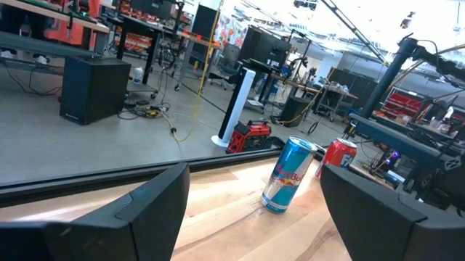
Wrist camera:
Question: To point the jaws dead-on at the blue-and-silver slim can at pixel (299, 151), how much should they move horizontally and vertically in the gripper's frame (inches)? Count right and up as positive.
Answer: 3.7, -4.0

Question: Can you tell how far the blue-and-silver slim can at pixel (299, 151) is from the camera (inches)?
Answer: 14.9

